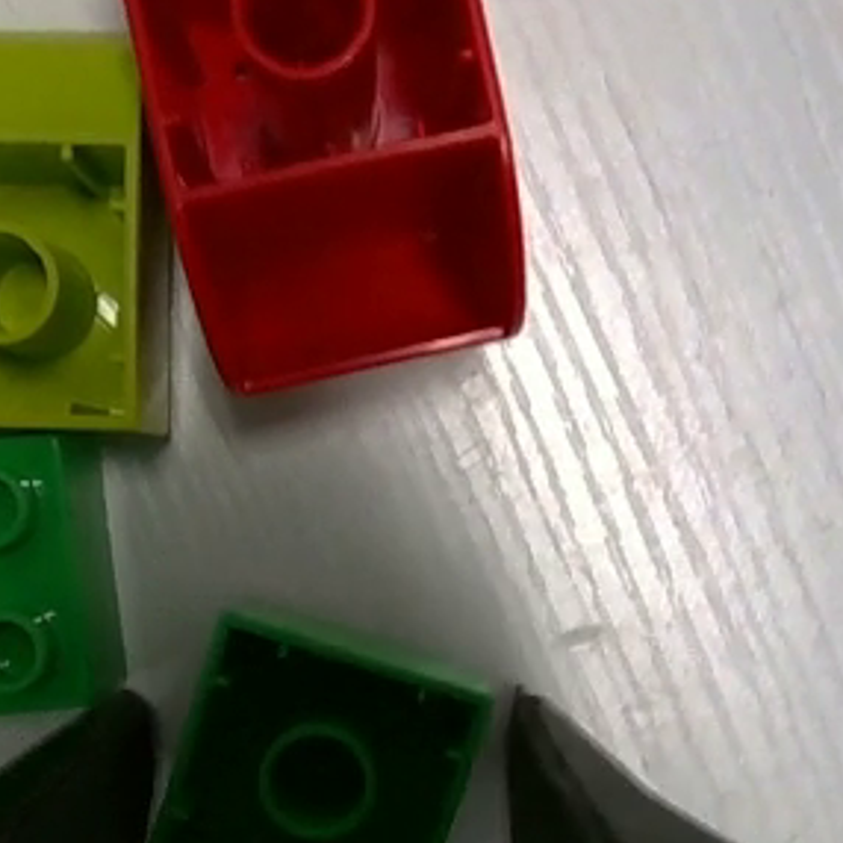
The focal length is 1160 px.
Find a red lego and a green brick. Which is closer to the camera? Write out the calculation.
Red lego: at (328, 119), depth ≈ 10.8 cm
Green brick: at (328, 750), depth ≈ 14.0 cm
Depths: 10.8 < 14.0
Answer: red lego
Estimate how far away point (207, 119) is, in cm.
10.8
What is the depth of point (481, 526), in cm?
14.9
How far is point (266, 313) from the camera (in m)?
0.117
